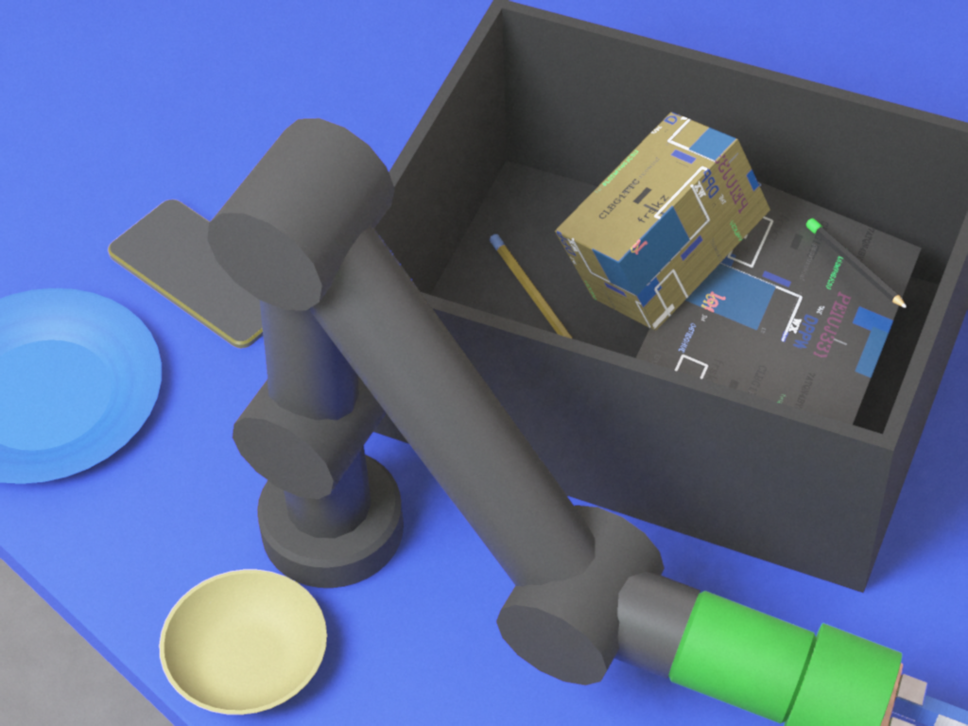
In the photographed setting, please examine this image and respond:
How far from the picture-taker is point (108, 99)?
181.4 centimetres

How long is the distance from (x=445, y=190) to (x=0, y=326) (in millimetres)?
359

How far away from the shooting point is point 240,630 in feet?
4.861

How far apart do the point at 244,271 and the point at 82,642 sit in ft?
4.109

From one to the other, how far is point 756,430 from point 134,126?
2.169 feet

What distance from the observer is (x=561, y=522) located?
4.338ft

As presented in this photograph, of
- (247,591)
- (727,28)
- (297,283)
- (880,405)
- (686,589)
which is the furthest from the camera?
(727,28)

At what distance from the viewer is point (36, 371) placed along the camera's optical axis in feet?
5.342

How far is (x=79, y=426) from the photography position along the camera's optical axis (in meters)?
1.595

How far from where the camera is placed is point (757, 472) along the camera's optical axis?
56.43 inches

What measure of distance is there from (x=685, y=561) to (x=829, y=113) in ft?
1.135

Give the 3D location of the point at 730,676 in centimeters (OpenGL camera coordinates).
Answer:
(15.2, -19.4, -132.0)

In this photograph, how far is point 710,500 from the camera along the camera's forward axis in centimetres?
148.1

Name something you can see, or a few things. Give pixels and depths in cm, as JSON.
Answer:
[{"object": "box", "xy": [664, 219], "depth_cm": 148.4}, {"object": "phone", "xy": [188, 271], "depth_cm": 168.1}]

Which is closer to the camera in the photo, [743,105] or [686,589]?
[686,589]

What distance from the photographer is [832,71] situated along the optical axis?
1.810m

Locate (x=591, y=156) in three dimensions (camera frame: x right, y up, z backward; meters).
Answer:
(0.086, 0.165, -1.708)

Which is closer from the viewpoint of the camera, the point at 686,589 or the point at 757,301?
the point at 686,589
